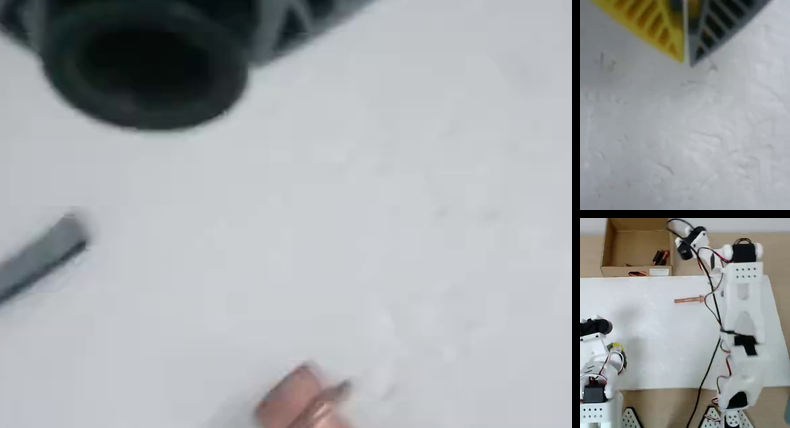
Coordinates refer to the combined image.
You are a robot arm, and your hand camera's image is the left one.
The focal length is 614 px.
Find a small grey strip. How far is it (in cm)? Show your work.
Position in the image: (29, 264)
Endpoints: (17, 253), (38, 281)
Apparent size = √((38 − 17)² + (281 − 253)²) = 35 px
Physical size ≈ 1.4 cm
Depth = focal length × physical size / apparent size = 614 × 1.4 / 35 = 24.6 cm
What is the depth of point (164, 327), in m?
0.263
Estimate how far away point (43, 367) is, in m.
0.257
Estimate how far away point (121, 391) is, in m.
0.265
